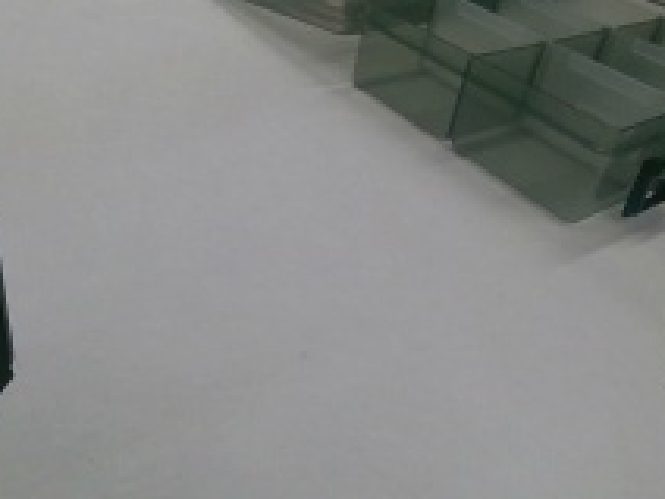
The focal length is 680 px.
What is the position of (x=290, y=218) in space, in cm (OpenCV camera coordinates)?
(-1.5, -1.1, 23.3)

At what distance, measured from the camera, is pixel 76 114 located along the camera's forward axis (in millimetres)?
262

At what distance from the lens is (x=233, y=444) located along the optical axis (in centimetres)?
16.0

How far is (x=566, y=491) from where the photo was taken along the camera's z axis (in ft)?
0.55

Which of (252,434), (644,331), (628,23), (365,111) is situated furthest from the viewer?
(628,23)

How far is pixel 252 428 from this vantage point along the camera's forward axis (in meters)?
0.16

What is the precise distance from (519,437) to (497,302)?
0.05 m

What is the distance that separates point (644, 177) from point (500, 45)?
0.09 metres

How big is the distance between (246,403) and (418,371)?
0.160ft

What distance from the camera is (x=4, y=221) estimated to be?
20.5 centimetres

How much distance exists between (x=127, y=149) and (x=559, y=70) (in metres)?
0.18

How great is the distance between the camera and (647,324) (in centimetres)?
22.2

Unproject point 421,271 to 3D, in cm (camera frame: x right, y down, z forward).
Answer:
(2.8, 0.7, 22.2)

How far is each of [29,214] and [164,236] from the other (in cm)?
4.4

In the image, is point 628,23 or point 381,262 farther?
point 628,23

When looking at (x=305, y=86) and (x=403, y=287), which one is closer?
(x=403, y=287)

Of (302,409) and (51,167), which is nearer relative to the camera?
(302,409)

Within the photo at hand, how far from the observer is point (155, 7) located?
0.36 m

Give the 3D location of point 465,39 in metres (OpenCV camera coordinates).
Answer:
(0.061, -0.098, 0.320)

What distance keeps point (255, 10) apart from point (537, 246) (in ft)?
0.74

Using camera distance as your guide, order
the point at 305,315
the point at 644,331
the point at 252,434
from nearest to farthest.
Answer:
the point at 252,434 < the point at 305,315 < the point at 644,331

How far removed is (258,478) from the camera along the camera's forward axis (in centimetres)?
15.4

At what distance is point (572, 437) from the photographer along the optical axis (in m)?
0.18
